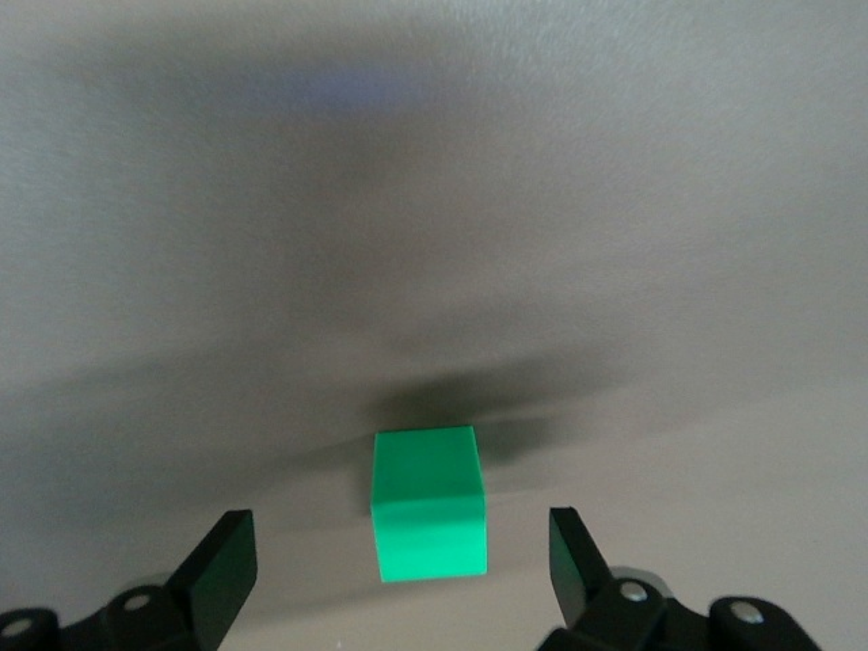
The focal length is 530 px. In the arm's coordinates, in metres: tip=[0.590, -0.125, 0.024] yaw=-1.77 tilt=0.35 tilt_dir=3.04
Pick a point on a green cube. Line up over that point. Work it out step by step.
Green cube: pixel (430, 506)
Going straight down, the gripper lands at: (402, 518)
Error right in the image ≈ 0.009 m
Error up in the image ≈ 0.008 m
Image right, in the arm's axes = (cos(yaw), sin(yaw)) = (cos(-1.77), sin(-1.77)) = (-0.198, -0.980)
Image up, in the arm's axes = (-sin(yaw), cos(yaw)) = (0.980, -0.198)
Move = error right × image right + error up × image up = 0.009 × (-0.198, -0.980) + 0.008 × (0.980, -0.198) = (0.006, -0.010) m
Target = tip + move = (0.590, -0.125) + (0.006, -0.010) = (0.596, -0.135) m
Length of the move = √(0.006² + (-0.010)²) = 0.012 m
Lined up to begin with (within 0.02 m)? 0.012 < 0.02, so yes
